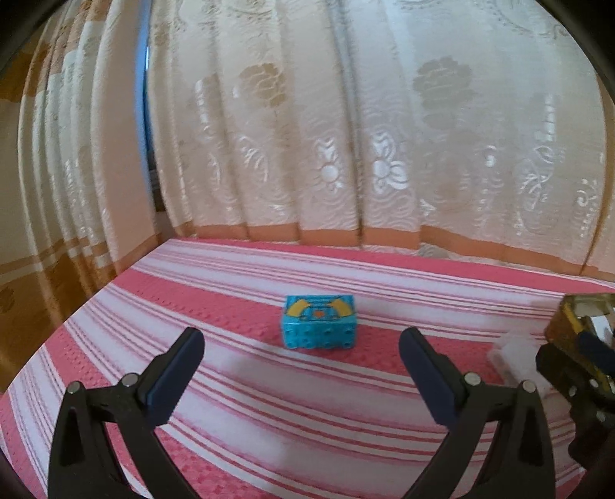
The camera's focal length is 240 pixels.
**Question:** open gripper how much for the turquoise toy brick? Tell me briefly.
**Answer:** About 6.2 centimetres across.

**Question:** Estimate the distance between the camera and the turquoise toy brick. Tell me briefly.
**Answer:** It's roughly 19.0 centimetres from the lens.

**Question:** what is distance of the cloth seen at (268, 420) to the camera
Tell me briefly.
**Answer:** Approximately 14.2 centimetres.

